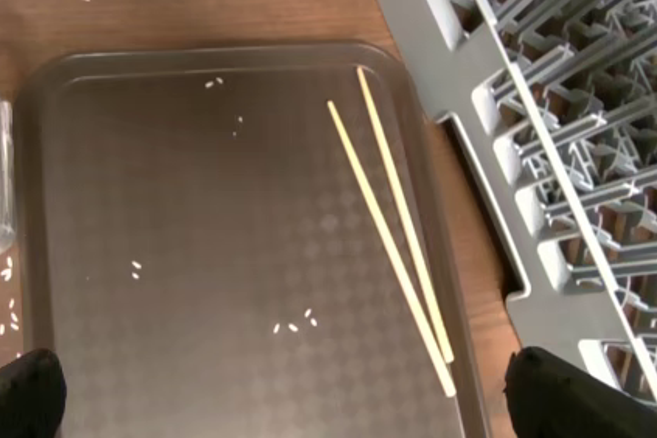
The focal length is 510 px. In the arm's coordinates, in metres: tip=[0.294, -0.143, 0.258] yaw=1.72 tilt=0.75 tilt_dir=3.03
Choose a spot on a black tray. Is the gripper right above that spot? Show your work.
Black tray: pixel (176, 188)
Where the gripper would land: (195, 342)
Error right in the picture ~ -0.020 m
Error up in the picture ~ 0.105 m
Picture right, in the arm's axes = (cos(yaw), sin(yaw)) = (cos(1.72), sin(1.72)) = (-0.149, 0.989)
Picture up, in the arm's axes = (-sin(yaw), cos(yaw)) = (-0.989, -0.149)
Move = error right * picture right + error up * picture up = -0.020 * (-0.149, 0.989) + 0.105 * (-0.989, -0.149) = (-0.101, -0.035) m
Goal = tip + move = (0.294, -0.143) + (-0.101, -0.035) = (0.193, -0.178) m
Distance to move = sqrt((-0.101)**2 + (-0.035)**2) = 0.107 m
Lined up (within 0.02 m)? 0.107 >= 0.02, so no
